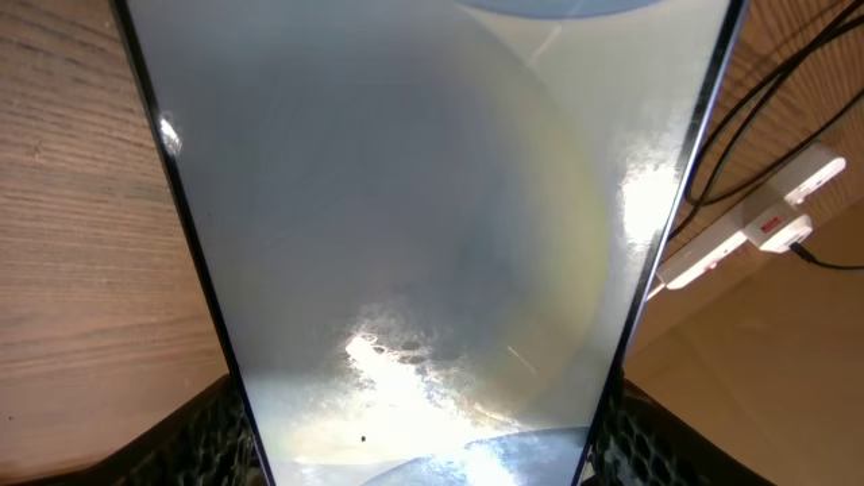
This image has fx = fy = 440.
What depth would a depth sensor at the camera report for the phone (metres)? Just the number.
0.064
